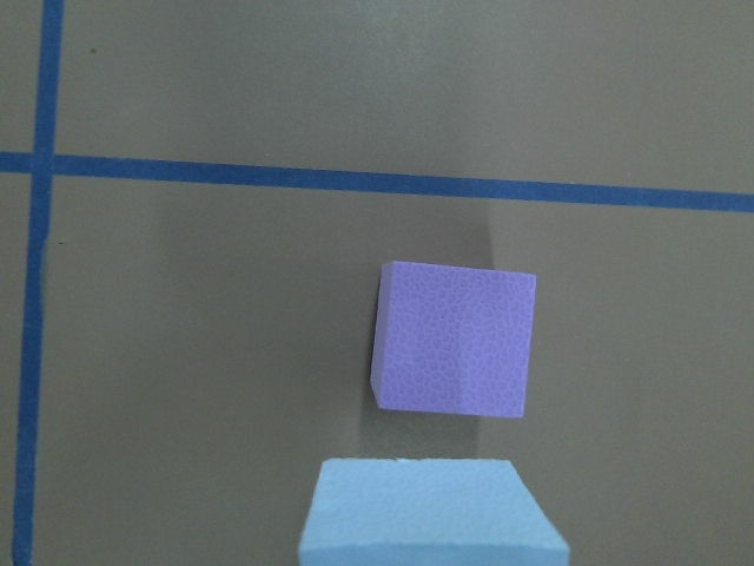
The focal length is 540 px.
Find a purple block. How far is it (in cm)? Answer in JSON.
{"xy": [454, 324], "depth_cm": 22.3}
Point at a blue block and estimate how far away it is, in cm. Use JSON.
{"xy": [357, 509], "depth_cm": 14.1}
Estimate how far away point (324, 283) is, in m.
0.279
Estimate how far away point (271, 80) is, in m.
0.275
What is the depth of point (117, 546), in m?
0.272
